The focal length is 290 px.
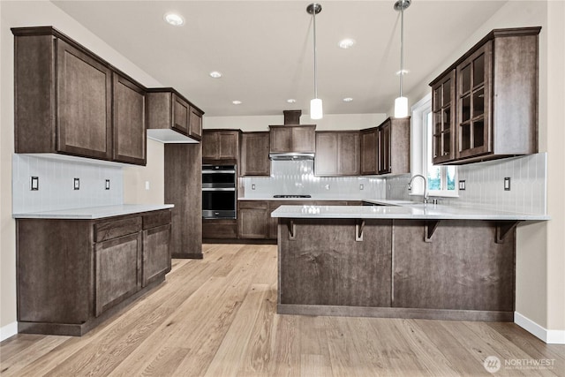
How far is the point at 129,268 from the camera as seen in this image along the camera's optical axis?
2.63 meters

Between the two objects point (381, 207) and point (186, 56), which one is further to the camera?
point (186, 56)

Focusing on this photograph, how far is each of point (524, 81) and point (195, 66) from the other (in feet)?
11.0

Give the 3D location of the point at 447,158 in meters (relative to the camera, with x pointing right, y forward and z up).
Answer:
(1.52, 2.71, 0.28)

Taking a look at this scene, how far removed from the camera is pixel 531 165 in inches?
84.1

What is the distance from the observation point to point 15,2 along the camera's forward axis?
2164 mm

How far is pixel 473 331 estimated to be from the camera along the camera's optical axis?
2225mm

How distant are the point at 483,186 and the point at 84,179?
3.78m

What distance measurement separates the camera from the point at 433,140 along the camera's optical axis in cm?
302

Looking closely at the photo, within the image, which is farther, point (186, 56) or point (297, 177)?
point (297, 177)

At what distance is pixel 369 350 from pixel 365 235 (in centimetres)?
88

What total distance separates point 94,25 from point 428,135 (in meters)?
4.23

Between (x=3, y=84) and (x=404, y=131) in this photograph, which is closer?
(x=3, y=84)

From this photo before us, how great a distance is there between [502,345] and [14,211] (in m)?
3.59

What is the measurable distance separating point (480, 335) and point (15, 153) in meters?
3.67

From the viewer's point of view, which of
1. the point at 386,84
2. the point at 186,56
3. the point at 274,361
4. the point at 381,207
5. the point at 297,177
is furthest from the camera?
the point at 297,177

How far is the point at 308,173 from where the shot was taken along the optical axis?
6.18m

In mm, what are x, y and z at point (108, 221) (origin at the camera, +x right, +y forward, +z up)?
(-1388, 2326, -260)

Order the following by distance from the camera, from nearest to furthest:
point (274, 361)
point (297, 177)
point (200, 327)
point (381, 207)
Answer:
point (274, 361) → point (200, 327) → point (381, 207) → point (297, 177)

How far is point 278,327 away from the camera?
89.7 inches

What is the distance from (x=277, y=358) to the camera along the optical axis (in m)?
1.87

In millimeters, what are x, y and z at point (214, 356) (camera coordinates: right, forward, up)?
(-444, 1896, -1088)

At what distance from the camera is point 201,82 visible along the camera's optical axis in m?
4.25
